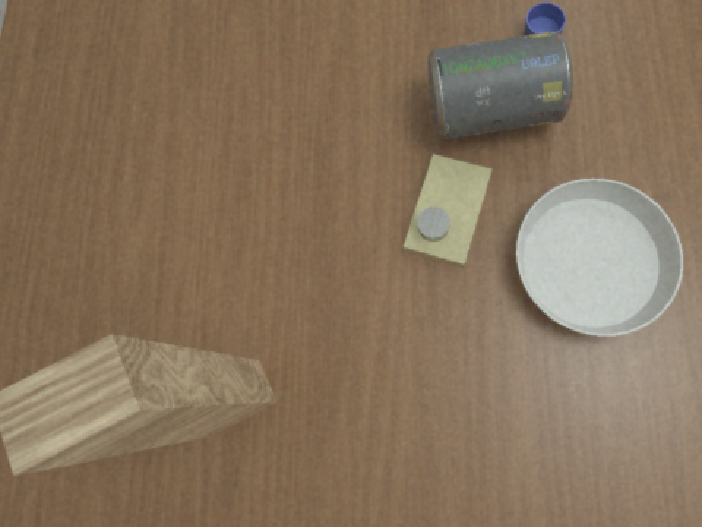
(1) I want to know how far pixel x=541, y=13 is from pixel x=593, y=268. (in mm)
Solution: 249 millimetres.
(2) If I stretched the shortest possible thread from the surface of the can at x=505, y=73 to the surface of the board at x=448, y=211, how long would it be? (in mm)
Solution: 14 millimetres.
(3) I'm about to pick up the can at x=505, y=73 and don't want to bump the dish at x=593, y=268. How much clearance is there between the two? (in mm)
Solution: 54 millimetres.
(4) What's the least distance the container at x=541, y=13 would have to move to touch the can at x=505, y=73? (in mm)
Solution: 20 millimetres.
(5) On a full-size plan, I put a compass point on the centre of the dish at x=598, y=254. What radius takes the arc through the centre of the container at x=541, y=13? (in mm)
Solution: 226 millimetres.
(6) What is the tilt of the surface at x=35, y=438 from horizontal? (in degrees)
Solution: 0°.
